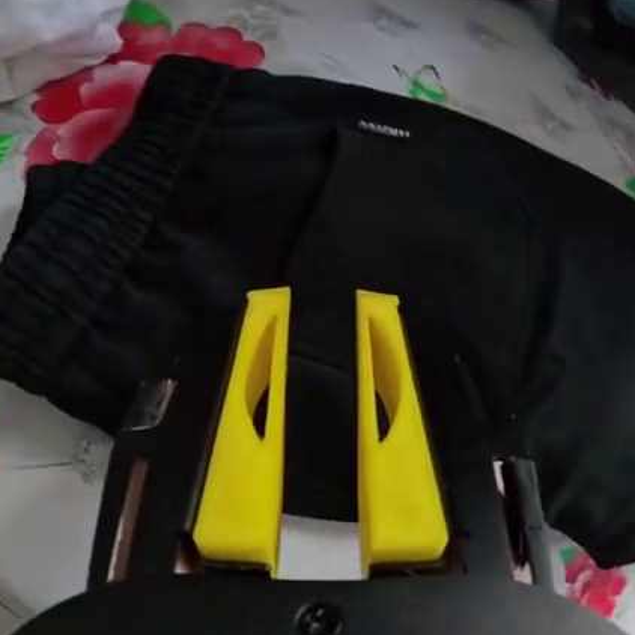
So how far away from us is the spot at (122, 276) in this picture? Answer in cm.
Approximately 23.7 centimetres.

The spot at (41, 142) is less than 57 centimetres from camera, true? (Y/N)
Y.

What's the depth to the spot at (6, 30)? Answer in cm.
Approximately 21.3 centimetres.

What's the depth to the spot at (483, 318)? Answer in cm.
Approximately 29.9 centimetres.

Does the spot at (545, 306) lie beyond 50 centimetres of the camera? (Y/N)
N.

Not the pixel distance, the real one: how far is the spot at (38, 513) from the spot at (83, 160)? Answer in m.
Approximately 0.260 metres.

